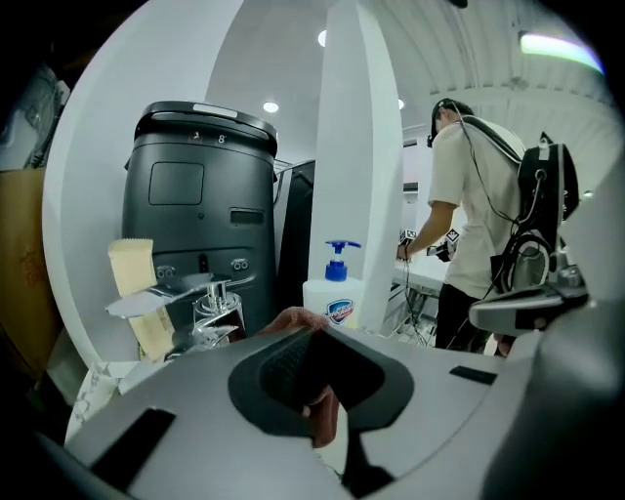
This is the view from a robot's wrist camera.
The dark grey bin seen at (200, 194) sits 14 in from the camera.
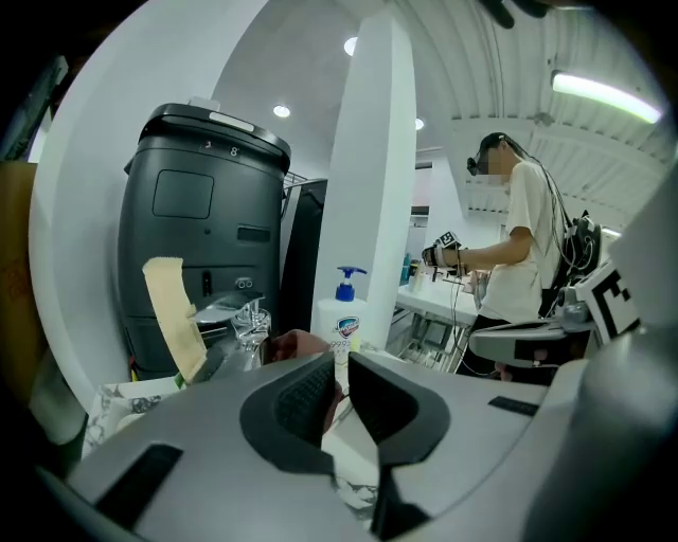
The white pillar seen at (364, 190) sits 17 in from the camera.
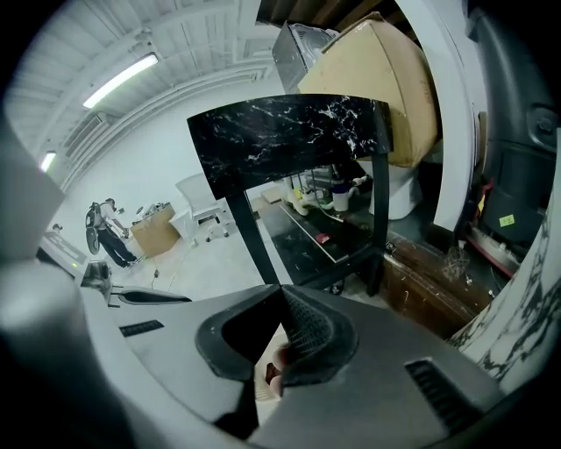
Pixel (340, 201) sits 34 in from the camera.
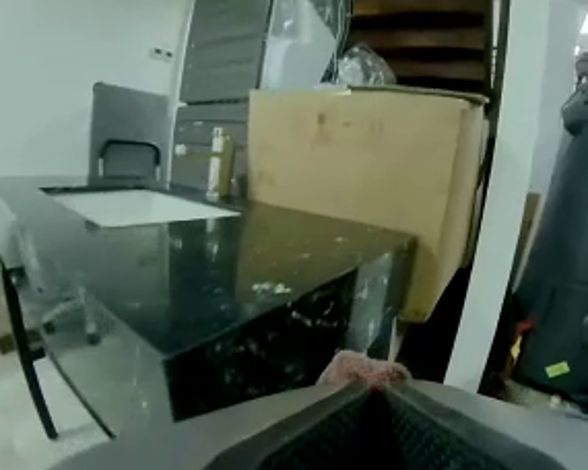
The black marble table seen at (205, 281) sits 11 in from the camera.
